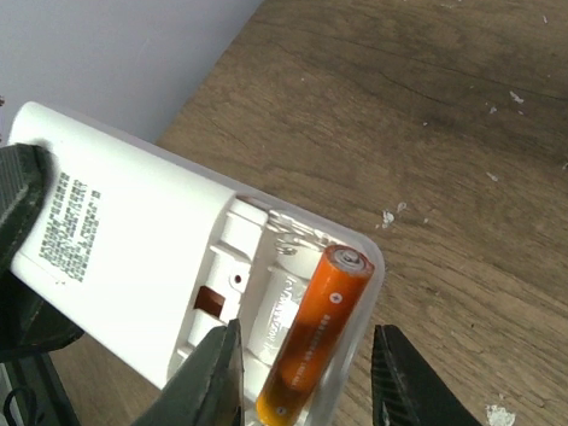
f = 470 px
Camera distance of the surface at (x=150, y=99)? Use a full sentence.
=> Relative to the camera, the surface at (x=150, y=99) sits at a depth of 64.5 centimetres.
Which is farther from the spot the photo was taken from, the surface at (x=474, y=211) or the surface at (x=44, y=108)? Use a full sentence.
=> Between the surface at (x=474, y=211) and the surface at (x=44, y=108), the object deeper in the scene is the surface at (x=474, y=211).
Under 22 centimetres from the camera, the surface at (x=482, y=30)? Answer yes or no.
=> no
Give the 3D distance separating the surface at (x=71, y=91) and the surface at (x=150, y=99). Use a full sentence.
=> Measured in 3D, the distance from the surface at (x=71, y=91) to the surface at (x=150, y=99) is 10.0 centimetres.
If I'm looking through this camera, how far away is the surface at (x=179, y=68)? Use a full sentence.
=> Seen from the camera, the surface at (x=179, y=68) lies at a depth of 65.0 centimetres.
At what distance from the camera does the surface at (x=71, y=91) appear? Use a full sentence.
=> The picture puts the surface at (x=71, y=91) at a depth of 58.0 centimetres.
